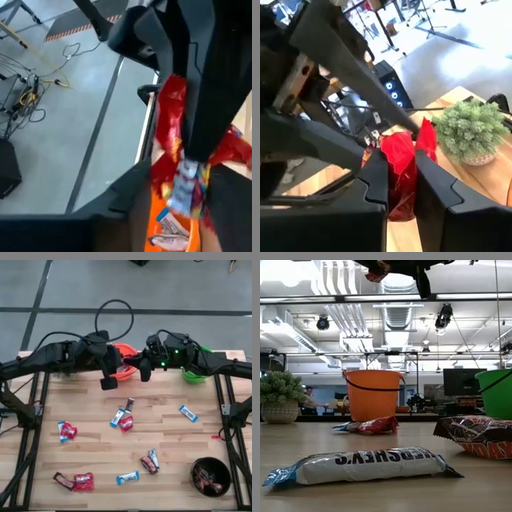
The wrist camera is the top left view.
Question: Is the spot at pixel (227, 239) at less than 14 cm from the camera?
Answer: Yes.

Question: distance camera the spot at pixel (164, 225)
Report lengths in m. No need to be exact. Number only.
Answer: 0.42

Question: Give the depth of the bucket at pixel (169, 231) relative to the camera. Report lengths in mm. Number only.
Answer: 408

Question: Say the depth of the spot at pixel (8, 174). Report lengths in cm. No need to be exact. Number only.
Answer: 214

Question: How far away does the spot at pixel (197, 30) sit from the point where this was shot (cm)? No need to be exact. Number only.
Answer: 10

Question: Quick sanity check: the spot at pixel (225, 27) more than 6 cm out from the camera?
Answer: Yes.

